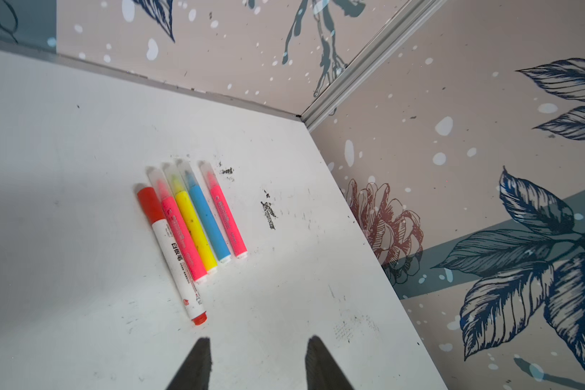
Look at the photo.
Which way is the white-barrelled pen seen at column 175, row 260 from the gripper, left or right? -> I'm going with left.
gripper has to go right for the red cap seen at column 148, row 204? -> no
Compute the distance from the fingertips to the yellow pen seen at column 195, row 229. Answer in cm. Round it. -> About 20 cm.
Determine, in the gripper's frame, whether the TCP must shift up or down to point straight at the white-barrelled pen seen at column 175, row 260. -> Shift down.
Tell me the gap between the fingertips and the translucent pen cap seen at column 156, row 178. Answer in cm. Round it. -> Roughly 24 cm.
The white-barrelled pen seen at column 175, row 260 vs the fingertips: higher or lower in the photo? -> The white-barrelled pen seen at column 175, row 260 is higher in the photo.
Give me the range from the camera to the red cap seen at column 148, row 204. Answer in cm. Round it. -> Close to 26 cm.
